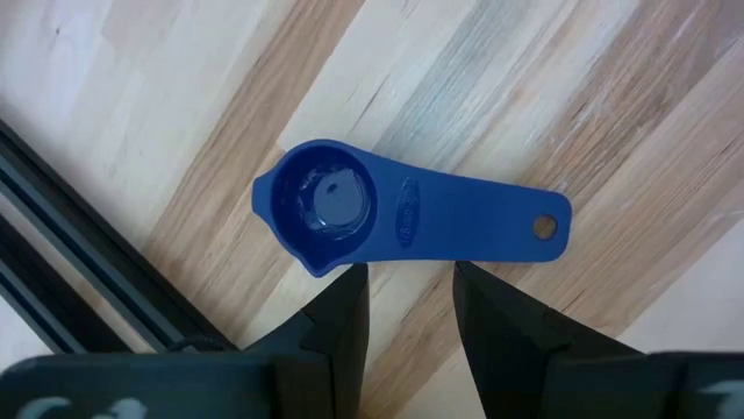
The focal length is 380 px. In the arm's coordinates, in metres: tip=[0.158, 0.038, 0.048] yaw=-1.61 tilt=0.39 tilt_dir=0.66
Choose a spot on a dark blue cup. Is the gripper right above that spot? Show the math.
Dark blue cup: at (337, 210)
Going straight down, the gripper lands at: (429, 255)
Error right in the picture ≈ -0.045 m
Error up in the picture ≈ 0.017 m
Picture right, in the arm's axes = (cos(yaw), sin(yaw)) = (cos(-1.61), sin(-1.61)) = (-0.039, -0.999)
Picture up, in the arm's axes = (-sin(yaw), cos(yaw)) = (0.999, -0.039)
Move = error right × picture right + error up × picture up = -0.045 × (-0.039, -0.999) + 0.017 × (0.999, -0.039) = (0.019, 0.044) m
Target = tip + move = (0.158, 0.038) + (0.019, 0.044) = (0.177, 0.082) m
Distance to move = √(0.019² + 0.044²) = 0.048 m
Lined up (within 0.02 m)? 0.048 ≥ 0.02, so no
